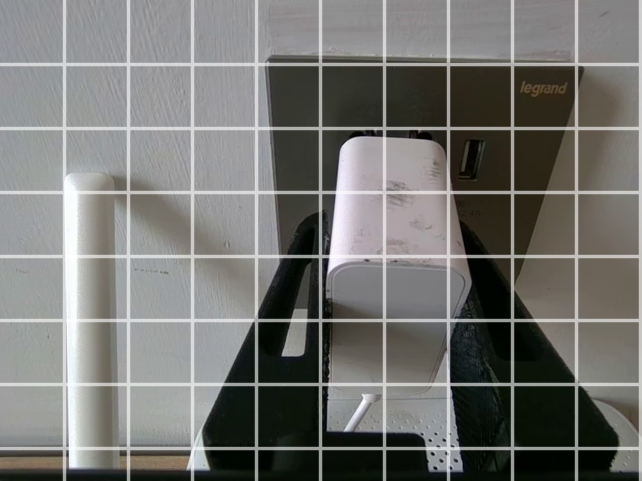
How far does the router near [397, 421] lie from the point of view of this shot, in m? about 0.207m
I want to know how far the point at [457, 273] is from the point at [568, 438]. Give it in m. about 0.036m
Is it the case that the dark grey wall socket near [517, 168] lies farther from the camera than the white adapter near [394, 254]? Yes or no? yes
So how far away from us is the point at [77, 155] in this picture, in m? about 0.143m
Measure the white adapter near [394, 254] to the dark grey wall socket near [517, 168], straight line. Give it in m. about 0.067m
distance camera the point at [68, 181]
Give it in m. about 0.143m
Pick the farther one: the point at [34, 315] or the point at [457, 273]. the point at [34, 315]
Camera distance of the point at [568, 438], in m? about 0.064m
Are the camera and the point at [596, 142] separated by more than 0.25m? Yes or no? no
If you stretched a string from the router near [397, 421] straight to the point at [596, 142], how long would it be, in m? about 0.149m
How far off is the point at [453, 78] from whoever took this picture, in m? about 0.118m
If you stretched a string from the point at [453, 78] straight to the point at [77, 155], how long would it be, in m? about 0.118m
